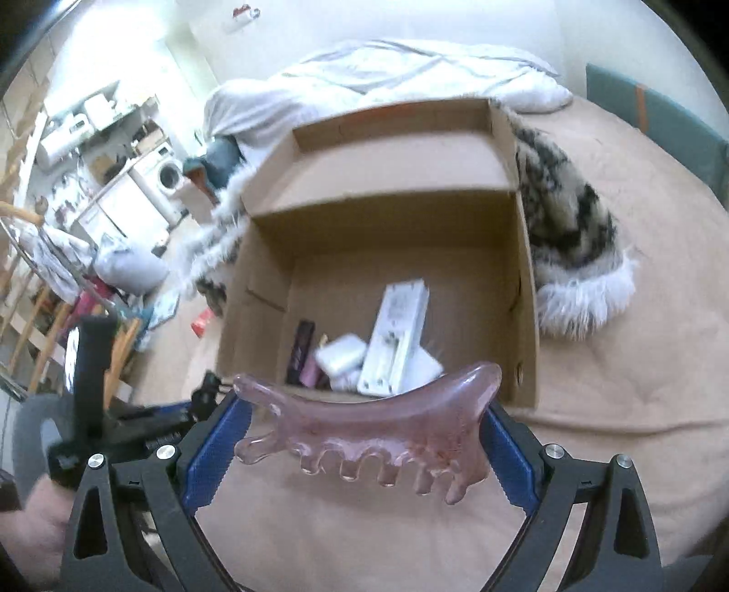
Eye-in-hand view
What is the distance between the camera and the spot at (440, 280)? I need it in centimeters. Format: JSON
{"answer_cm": 30.9}
Does the spot at (185, 399) appear closer to the camera than the spot at (355, 536) in this picture? Format: JSON
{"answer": false}
Can you tell how far the spot at (479, 329) is from the camera? I need it in centimeters. Format: JSON
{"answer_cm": 27.8}
Where along the depth axis is the spot at (500, 130), counting from the camera? I need it in centimeters. Format: JSON
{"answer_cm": 24.1}
Does the spot at (176, 457) appear deeper in the image than the spot at (500, 166)? Format: JSON
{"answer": false}
